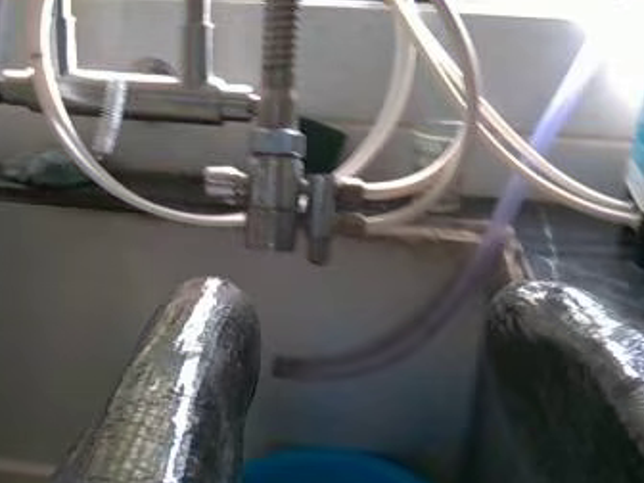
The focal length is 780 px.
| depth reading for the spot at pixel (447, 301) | 49.0 centimetres |
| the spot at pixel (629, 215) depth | 43.6 centimetres |
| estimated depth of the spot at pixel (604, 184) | 49.3 centimetres |
